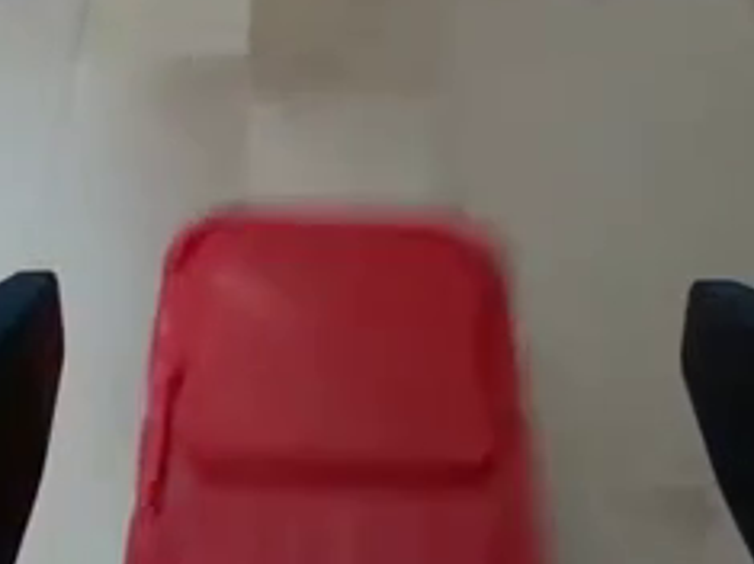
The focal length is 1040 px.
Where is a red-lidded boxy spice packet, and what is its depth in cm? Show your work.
Pixel: (341, 456)
Edges: (139, 459), (531, 459)
Span in pixels = 531 − 139 = 392 px
Real span ≈ 4.7 cm
Distance = focal length × real span ÷ span in pixels = 1040 × 4.7 ÷ 392 = 12.5 cm
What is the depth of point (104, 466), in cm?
20.5
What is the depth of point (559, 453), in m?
0.205
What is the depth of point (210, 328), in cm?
13.2
